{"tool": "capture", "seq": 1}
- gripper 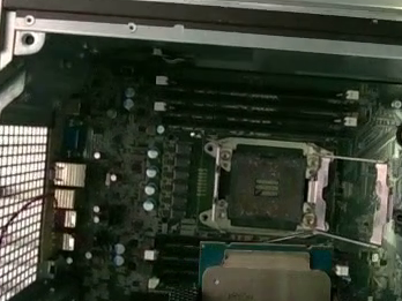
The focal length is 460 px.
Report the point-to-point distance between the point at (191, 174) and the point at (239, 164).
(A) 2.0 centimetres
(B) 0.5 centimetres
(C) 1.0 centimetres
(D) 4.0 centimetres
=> (D)
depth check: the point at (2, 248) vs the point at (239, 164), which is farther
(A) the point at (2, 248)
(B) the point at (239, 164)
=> (B)
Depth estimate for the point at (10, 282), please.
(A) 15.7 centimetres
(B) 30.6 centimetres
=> (B)
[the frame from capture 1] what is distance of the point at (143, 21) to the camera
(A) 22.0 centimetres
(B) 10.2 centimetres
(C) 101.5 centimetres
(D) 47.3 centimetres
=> (A)
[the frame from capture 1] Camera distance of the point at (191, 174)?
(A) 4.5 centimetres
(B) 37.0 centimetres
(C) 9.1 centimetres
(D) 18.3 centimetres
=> (B)
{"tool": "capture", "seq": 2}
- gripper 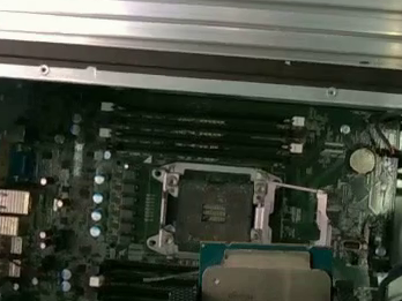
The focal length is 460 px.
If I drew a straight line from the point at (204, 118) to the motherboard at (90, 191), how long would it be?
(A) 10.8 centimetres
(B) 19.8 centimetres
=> (A)
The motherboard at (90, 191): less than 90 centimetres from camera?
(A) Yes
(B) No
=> (A)
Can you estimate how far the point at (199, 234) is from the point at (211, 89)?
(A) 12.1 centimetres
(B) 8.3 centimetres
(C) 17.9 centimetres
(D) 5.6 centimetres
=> (C)
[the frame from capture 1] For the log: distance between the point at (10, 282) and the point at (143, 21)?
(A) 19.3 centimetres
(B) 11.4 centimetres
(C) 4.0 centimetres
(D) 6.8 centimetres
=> (A)
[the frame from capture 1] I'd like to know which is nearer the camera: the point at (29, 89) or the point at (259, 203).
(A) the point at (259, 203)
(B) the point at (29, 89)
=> (B)
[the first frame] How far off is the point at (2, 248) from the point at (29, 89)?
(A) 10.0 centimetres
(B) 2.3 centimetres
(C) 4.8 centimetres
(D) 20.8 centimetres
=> (A)
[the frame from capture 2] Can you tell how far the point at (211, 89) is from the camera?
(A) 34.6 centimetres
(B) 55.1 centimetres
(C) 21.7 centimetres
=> (C)
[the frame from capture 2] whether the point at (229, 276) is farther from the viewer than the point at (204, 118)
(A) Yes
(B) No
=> (B)
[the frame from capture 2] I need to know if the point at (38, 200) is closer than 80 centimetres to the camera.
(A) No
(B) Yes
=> (B)
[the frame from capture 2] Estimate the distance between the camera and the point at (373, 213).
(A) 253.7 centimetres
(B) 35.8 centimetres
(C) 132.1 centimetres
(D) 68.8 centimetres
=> (B)
